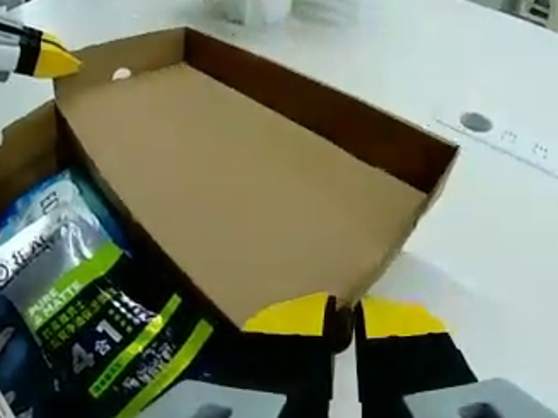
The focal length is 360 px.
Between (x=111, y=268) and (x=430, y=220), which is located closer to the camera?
(x=111, y=268)

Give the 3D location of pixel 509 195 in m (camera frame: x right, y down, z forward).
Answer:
(0.212, -0.005, 0.287)

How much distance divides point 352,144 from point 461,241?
0.410 ft

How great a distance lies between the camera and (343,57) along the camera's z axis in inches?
19.23

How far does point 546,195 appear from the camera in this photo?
0.918ft

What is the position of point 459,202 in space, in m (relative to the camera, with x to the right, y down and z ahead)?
(0.157, -0.002, 0.289)

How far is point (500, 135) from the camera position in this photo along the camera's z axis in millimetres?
346

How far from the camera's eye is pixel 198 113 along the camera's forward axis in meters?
0.265

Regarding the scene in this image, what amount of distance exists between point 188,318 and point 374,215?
0.112 metres

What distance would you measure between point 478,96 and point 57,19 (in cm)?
104.9

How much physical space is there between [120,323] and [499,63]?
0.607 meters

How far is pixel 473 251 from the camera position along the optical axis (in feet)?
0.831

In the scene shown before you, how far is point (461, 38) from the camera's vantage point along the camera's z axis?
537 mm

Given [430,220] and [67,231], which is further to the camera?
[430,220]

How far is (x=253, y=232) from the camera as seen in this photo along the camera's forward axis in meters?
0.185

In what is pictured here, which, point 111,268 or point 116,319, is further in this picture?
point 111,268

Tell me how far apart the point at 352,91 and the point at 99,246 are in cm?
34.3

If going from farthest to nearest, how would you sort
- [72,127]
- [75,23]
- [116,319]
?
[75,23] → [72,127] → [116,319]

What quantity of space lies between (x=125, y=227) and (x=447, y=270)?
22.6 centimetres

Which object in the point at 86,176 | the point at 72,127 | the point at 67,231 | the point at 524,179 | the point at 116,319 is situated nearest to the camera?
the point at 116,319

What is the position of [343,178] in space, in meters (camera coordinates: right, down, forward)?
(0.039, -0.018, 0.214)

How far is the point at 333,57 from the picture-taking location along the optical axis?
1.605 feet

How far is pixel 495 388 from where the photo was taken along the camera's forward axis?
0.057 meters
